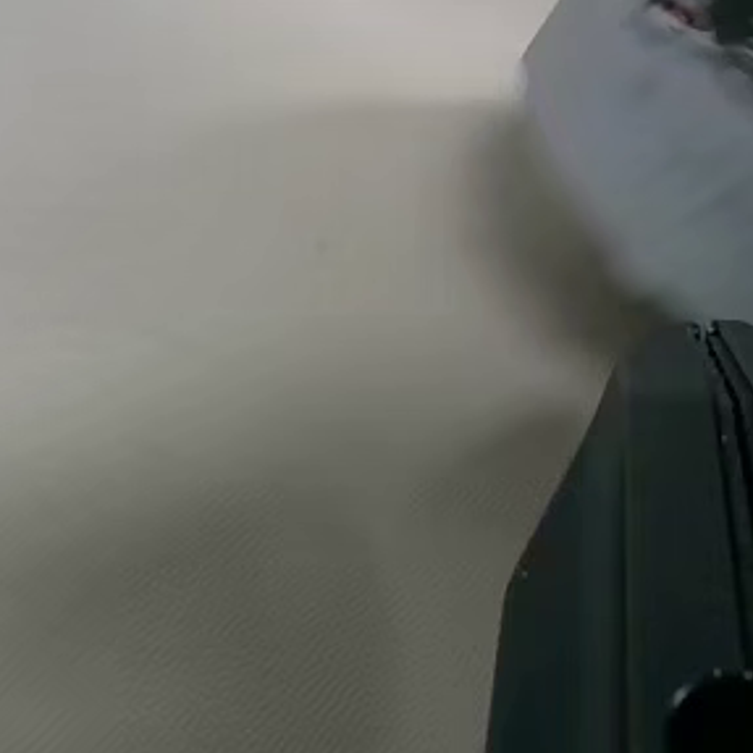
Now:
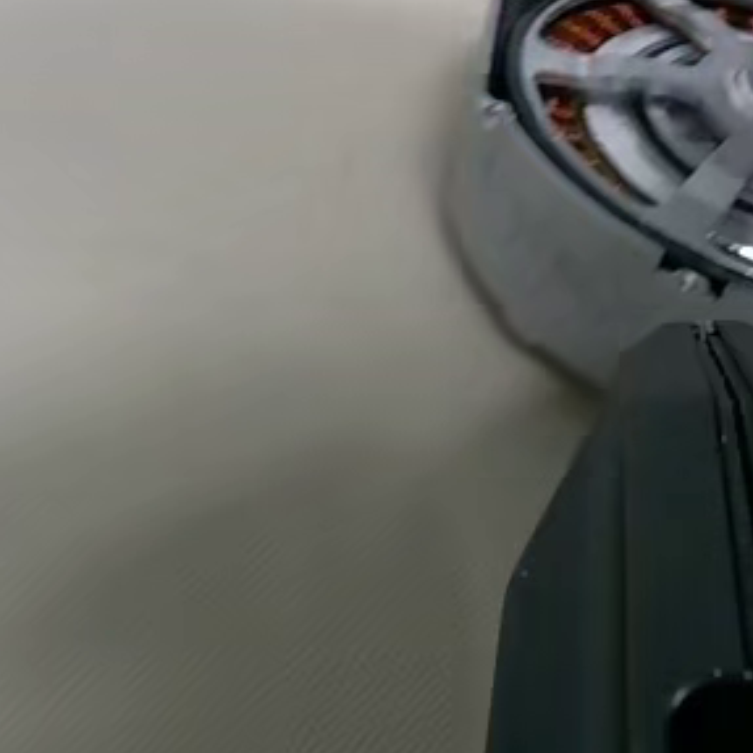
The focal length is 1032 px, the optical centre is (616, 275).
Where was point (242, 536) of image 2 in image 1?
[250, 578]
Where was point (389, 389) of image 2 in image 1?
[391, 433]
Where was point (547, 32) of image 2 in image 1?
moved
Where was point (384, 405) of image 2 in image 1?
[386, 448]
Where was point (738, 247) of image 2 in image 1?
moved
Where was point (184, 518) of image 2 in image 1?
[194, 561]
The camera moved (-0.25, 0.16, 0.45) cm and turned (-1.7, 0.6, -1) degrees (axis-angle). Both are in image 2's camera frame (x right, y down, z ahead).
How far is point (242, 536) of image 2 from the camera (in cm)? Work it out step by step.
In image 1: (250, 578)
Lens distortion: small
Without the rotation = (250, 578) rotated by (1.7, -0.6, 1) degrees = (236, 540)
Disparity in x = 236 − 242 = -6 px, too small to triangulate
Depth ≈ 11.0 cm
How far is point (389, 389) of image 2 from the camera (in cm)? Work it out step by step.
In image 1: (391, 433)
Lens distortion: small
Without the rotation = (391, 433) rotated by (1.7, -0.6, 1) degrees = (378, 398)
Disparity in x = 378 − 389 = -11 px
Pixels from centre = 378 − 616 = -238 px
Depth = (focal length × move right − pixels from centre × move ahead) ÷ disparity = (1032 × (-0.25) − (-238) × 0.45) ÷ (-11) = (-258 − (-107.1)) ÷ (-11) = -150.9 ÷ (-11) = 13.7 cm
